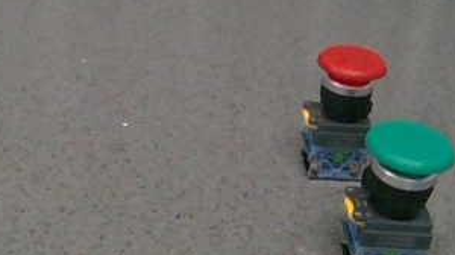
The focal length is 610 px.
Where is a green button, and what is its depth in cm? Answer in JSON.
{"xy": [407, 147], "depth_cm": 26.4}
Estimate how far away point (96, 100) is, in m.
0.45
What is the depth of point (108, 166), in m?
0.38
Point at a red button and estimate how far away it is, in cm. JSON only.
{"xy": [349, 64], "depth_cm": 33.6}
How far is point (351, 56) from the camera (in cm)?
34.2
